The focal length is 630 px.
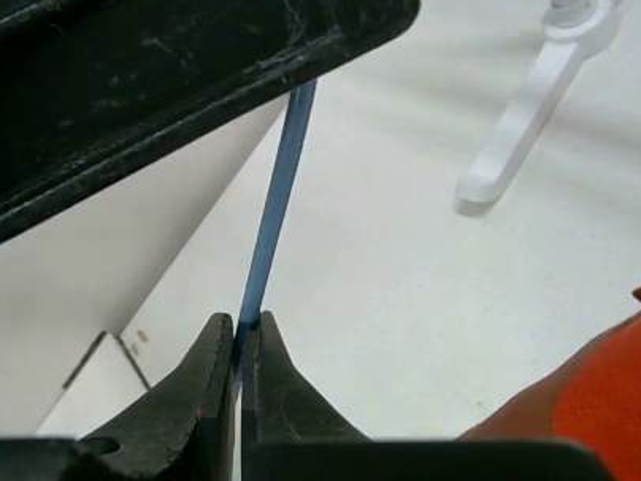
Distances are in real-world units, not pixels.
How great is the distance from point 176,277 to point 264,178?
167 mm

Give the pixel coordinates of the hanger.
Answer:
(273, 208)

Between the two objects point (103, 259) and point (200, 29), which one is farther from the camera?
point (103, 259)

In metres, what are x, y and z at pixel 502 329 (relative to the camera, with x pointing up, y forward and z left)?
(-0.066, 0.475, -0.133)

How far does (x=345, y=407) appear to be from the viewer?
1.737 ft

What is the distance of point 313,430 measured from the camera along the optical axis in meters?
0.079

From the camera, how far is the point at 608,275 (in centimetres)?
44.7

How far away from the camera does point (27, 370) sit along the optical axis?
77.9cm

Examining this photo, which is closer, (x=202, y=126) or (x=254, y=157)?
(x=202, y=126)

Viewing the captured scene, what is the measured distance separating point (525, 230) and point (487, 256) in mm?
35

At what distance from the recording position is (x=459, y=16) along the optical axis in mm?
678

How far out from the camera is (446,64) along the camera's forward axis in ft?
2.146

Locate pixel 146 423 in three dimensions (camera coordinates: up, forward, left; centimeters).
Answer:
(-2.4, 8.1, 2.3)

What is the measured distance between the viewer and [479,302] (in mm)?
498

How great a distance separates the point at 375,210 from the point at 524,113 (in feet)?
0.530

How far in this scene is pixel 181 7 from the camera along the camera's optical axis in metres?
0.083

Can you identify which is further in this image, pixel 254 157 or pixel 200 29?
pixel 254 157

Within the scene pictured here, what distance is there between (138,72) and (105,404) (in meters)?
0.738
